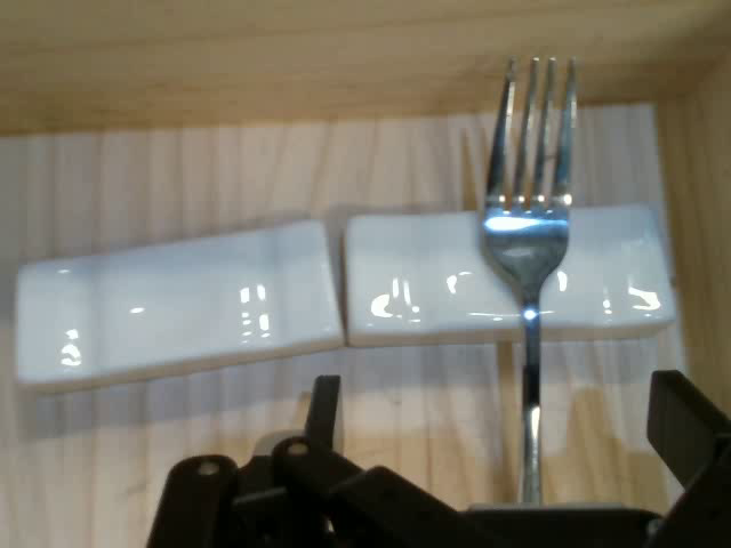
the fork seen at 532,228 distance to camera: 23.5 cm
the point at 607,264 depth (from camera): 24.3 cm
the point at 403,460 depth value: 24.8 cm
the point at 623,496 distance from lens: 24.4 cm
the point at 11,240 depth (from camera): 26.5 cm
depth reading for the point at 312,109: 26.1 cm
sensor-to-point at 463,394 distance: 25.2 cm
